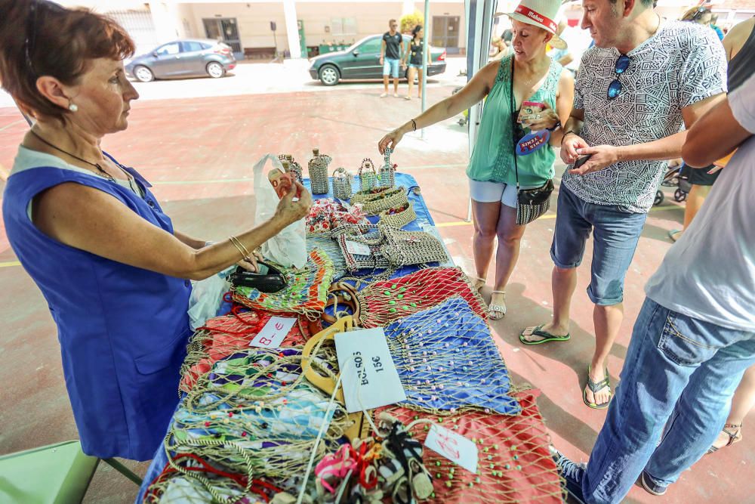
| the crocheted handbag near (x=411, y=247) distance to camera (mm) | 1455 |
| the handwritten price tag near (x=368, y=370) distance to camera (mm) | 958 |
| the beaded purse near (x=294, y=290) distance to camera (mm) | 1205 |
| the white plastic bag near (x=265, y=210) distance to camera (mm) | 1324 |
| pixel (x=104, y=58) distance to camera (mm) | 892 |
